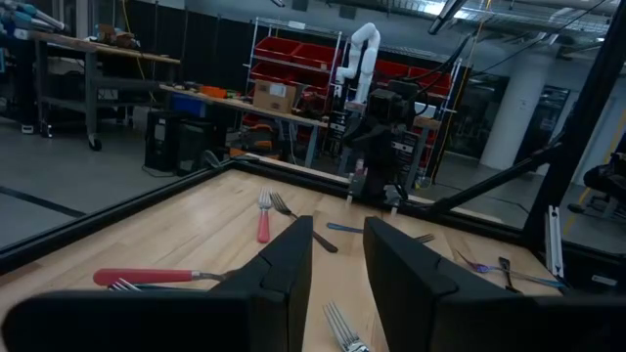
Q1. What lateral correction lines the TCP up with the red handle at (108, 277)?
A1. Left by 22.8 cm

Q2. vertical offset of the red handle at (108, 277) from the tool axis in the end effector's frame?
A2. Down by 15.4 cm

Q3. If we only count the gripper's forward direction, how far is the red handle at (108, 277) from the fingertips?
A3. Approximately 17.8 cm

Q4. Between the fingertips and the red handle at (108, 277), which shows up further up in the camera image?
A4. The fingertips

